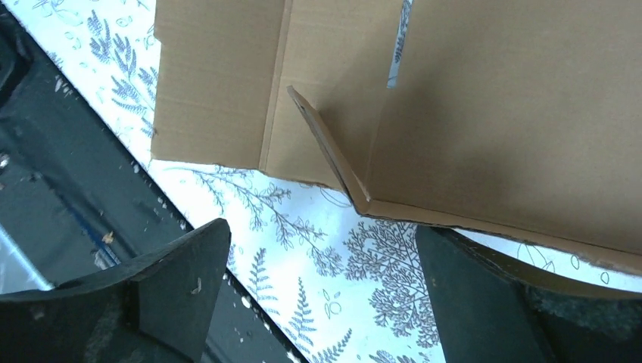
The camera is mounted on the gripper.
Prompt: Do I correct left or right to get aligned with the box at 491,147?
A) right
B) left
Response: A

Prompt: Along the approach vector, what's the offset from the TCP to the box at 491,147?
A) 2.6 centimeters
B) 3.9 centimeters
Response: B

